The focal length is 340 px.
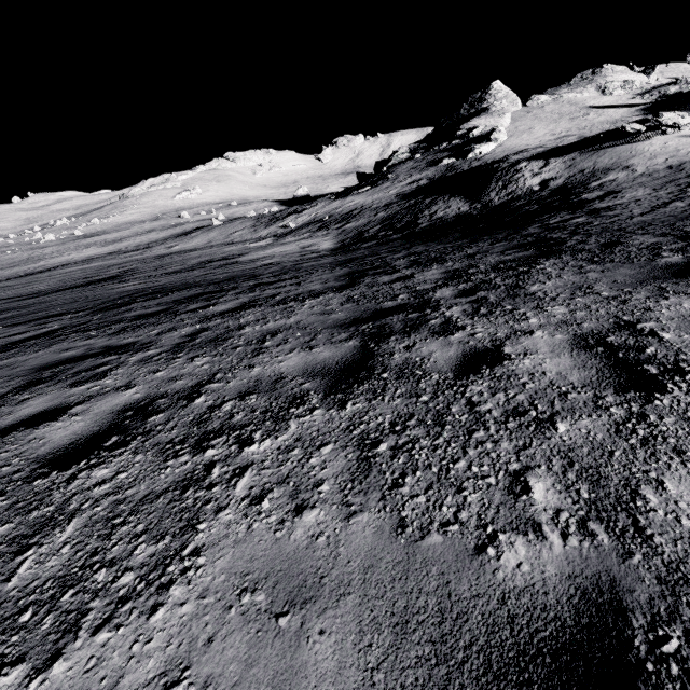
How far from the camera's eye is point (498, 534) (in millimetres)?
1535

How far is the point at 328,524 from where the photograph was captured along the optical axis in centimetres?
172

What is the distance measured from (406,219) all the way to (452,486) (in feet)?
82.4

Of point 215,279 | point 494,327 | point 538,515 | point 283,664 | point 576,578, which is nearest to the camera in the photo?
point 283,664

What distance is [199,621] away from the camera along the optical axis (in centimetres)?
138

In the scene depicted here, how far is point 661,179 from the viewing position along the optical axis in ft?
51.1

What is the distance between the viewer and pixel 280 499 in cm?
191

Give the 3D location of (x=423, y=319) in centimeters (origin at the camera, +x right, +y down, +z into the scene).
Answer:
(97, -31, 426)

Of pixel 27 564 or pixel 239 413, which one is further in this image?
pixel 239 413

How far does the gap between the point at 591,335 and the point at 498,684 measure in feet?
9.73

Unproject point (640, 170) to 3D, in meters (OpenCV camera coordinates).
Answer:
(15.88, -9.34, 18.52)

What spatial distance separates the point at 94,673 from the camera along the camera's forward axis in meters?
1.27

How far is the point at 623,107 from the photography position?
52.8 metres

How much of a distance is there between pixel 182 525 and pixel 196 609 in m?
0.50

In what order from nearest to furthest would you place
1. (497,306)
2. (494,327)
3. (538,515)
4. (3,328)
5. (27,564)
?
(538,515), (27,564), (494,327), (497,306), (3,328)

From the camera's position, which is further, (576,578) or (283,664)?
(576,578)

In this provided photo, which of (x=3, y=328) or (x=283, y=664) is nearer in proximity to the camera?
(x=283, y=664)

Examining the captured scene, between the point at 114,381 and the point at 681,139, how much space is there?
106 feet

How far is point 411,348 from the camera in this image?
11.5 ft

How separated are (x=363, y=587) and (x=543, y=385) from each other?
192 cm

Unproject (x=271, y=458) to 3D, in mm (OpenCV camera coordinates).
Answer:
(-481, 741, 2246)

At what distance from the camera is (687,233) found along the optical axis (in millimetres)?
6488

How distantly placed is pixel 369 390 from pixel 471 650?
72.0 inches
